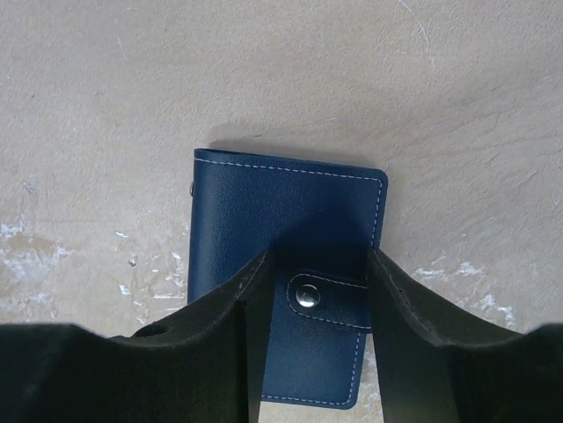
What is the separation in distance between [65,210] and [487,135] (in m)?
0.18

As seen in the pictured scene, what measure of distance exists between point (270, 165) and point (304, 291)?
0.05 metres

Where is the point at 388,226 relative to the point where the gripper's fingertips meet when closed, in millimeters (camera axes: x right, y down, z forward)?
(30, -12, 8)

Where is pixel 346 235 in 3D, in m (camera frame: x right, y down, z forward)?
(0.025, 0.009, 0.144)

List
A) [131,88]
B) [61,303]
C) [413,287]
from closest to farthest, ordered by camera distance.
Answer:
[413,287] < [131,88] < [61,303]

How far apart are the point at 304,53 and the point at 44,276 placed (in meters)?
0.15

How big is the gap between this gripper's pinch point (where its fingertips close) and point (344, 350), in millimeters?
41

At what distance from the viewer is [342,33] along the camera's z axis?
0.474 ft

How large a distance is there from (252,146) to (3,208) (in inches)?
4.48

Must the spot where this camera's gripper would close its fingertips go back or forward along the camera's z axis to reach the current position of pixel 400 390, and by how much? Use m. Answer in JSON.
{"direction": "back", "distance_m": 0.069}

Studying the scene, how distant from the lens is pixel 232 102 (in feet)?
0.51

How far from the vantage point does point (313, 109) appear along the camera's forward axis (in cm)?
15.2

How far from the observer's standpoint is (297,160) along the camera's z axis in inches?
5.64

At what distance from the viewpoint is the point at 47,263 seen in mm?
182

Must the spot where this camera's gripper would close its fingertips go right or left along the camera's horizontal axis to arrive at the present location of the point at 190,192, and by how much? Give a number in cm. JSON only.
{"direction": "left", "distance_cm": 5.3}

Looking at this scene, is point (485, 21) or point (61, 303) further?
point (61, 303)

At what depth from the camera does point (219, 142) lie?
0.16 metres

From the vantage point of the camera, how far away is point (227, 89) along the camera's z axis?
0.15 meters

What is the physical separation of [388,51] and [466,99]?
36mm

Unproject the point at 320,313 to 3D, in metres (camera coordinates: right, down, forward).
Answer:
(0.016, 0.040, 0.149)

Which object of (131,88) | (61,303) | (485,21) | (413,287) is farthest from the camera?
(61,303)

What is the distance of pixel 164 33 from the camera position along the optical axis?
0.15 meters

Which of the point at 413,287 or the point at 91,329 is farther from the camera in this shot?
the point at 91,329

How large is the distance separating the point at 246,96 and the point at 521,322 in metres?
0.15

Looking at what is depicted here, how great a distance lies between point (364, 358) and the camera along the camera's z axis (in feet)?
0.56

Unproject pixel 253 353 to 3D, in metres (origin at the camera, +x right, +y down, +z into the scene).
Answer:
(-0.007, 0.038, 0.102)
